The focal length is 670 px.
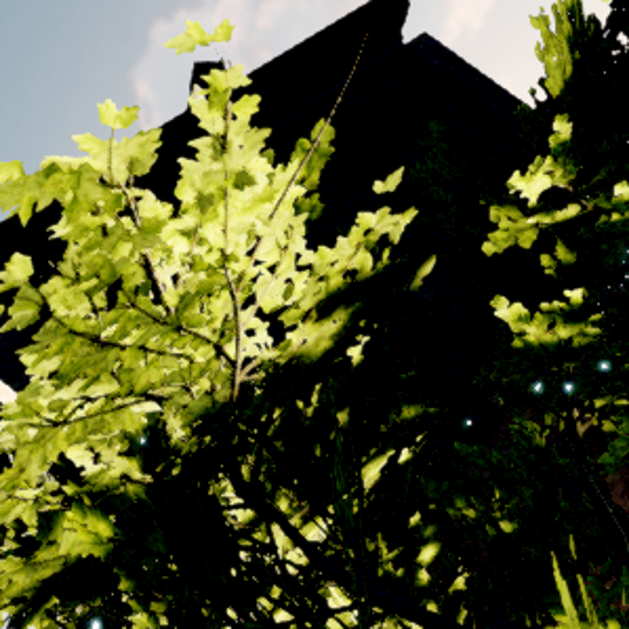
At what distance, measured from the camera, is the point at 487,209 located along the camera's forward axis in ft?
26.6

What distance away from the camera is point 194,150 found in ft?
35.6

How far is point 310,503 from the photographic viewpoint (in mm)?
4824

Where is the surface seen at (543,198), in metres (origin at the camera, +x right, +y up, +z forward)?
(2.48, 1.22, 7.28)

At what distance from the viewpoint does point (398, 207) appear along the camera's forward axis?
39.3ft

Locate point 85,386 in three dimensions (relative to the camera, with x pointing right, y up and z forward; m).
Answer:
(-0.83, -0.27, 2.47)

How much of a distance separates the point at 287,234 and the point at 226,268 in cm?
28

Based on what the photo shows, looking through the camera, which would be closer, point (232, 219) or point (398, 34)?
point (232, 219)

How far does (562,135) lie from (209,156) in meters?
5.14

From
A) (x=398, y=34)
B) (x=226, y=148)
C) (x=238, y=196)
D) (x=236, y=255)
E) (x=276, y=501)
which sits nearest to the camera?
(x=226, y=148)

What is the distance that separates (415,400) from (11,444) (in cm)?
420

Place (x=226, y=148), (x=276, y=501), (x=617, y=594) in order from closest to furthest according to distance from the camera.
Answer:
1. (x=226, y=148)
2. (x=617, y=594)
3. (x=276, y=501)

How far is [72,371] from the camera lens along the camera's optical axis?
239cm

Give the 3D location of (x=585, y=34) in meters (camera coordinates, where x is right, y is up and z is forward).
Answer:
(3.36, 3.42, 8.48)

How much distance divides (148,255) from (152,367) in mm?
516

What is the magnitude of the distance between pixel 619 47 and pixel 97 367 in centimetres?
1098

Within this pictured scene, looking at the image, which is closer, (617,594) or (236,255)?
(236,255)

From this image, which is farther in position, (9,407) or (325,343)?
(325,343)

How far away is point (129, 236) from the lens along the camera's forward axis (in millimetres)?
2209

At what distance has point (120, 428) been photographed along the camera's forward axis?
2.71 m

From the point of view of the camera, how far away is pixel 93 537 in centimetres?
267

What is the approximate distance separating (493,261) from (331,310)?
30.5ft

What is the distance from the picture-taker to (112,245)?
219cm
